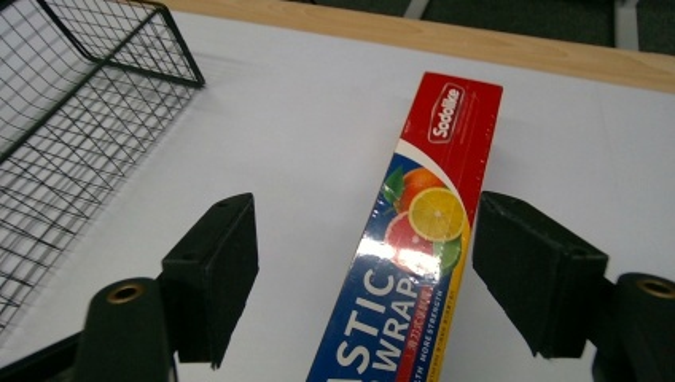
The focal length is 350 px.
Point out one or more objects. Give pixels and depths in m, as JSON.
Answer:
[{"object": "plastic wrap box", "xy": [414, 239], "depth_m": 0.173}]

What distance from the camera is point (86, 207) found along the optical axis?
0.263 meters

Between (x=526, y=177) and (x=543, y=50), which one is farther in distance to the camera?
(x=543, y=50)

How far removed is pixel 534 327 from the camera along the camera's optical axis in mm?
74

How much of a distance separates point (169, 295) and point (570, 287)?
7.7cm

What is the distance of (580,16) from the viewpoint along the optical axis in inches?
45.29

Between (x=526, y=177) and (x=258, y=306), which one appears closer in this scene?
(x=258, y=306)

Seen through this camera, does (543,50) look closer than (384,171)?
No

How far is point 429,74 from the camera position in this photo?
0.230 m

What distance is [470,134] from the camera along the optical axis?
0.667ft

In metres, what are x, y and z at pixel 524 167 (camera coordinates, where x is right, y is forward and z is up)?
(0.137, 0.252, 0.017)

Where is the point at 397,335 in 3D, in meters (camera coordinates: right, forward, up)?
(0.026, 0.151, -0.063)

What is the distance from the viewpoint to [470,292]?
8.36 inches

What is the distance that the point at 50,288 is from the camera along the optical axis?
0.764 ft

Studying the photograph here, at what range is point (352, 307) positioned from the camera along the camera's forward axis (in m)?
0.159

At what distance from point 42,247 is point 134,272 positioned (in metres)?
0.078

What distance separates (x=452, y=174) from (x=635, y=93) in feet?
0.707

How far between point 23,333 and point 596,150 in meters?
0.413
